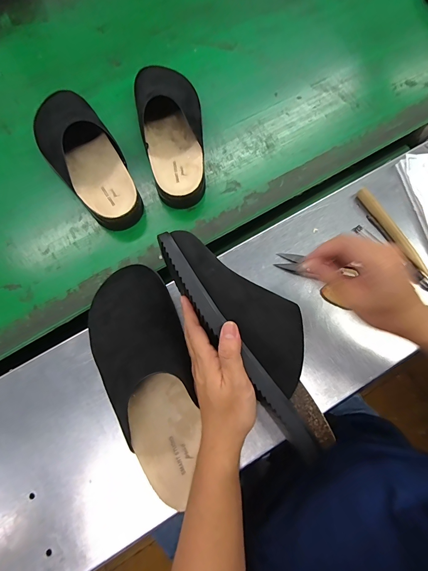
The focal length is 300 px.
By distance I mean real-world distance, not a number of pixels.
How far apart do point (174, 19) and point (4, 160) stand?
44.6 cm

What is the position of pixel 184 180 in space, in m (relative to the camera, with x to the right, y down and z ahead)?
(-0.046, -0.164, 0.468)

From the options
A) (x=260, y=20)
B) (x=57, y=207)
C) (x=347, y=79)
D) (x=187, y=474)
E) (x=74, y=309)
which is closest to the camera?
(x=187, y=474)

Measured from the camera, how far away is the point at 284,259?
0.428m

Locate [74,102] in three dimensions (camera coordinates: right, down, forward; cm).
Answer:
(-23.2, -30.5, 49.9)

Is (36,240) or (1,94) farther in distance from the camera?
(1,94)

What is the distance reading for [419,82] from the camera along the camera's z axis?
0.556 metres

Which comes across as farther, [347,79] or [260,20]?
[260,20]

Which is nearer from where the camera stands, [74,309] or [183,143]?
[74,309]

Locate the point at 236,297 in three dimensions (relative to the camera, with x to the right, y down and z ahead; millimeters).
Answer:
(22, 12, 303)

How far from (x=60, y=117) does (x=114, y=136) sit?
0.280 ft

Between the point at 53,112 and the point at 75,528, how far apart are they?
1.898 feet

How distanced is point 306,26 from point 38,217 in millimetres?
622

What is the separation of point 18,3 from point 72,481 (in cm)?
91.9

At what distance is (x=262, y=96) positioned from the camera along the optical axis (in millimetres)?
555

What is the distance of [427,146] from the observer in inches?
19.20

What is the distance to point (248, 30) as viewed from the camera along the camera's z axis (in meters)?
0.608

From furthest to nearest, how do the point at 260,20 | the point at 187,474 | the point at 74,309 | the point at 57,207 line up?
1. the point at 260,20
2. the point at 57,207
3. the point at 74,309
4. the point at 187,474

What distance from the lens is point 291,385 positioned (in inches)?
11.53

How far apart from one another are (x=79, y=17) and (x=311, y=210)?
0.641 meters

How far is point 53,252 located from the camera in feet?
1.505

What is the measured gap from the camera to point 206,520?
0.258 meters

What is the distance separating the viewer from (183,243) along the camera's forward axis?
1.028 ft
